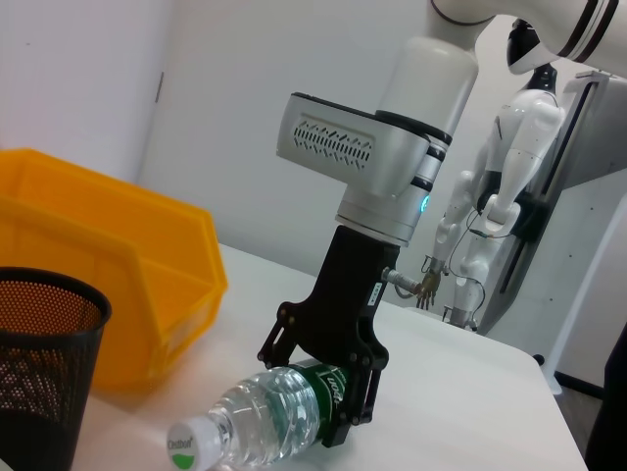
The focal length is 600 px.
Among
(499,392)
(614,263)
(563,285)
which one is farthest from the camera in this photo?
(614,263)

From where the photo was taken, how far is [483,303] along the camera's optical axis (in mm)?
2109

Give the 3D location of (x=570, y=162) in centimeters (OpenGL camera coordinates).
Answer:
(86.6, 24.9, -197.8)

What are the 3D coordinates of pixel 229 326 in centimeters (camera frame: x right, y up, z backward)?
(-7.8, -8.9, -60.6)

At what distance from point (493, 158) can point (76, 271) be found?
1853 millimetres

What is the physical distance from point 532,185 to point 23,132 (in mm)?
1806

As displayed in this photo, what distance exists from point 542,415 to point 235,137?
0.52 meters

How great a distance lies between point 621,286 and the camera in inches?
109.14

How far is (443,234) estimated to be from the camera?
2500mm

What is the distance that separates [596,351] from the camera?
2858 millimetres

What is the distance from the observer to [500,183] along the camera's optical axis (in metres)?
2.00

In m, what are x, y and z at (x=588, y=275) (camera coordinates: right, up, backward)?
(0.944, -0.125, -2.022)

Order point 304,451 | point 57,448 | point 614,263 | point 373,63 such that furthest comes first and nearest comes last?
point 614,263
point 373,63
point 304,451
point 57,448

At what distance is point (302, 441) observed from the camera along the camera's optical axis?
392mm

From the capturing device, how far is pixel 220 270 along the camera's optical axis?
535 millimetres

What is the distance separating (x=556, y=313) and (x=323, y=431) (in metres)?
1.85

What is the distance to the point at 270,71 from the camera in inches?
32.12

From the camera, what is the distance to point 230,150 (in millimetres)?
853

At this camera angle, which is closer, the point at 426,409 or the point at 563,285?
the point at 426,409

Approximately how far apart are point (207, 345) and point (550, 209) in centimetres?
170.7

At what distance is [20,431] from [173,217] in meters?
0.25

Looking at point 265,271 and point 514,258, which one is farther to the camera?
point 514,258

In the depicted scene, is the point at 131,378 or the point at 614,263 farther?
the point at 614,263
